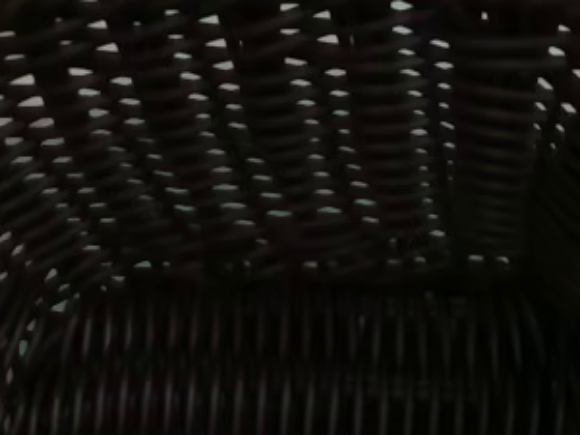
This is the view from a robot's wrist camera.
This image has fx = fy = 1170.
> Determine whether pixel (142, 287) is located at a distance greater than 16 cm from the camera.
Yes
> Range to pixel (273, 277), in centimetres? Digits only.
32.1
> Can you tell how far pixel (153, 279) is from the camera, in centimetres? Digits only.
32.8
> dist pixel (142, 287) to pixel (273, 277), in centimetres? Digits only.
3.7
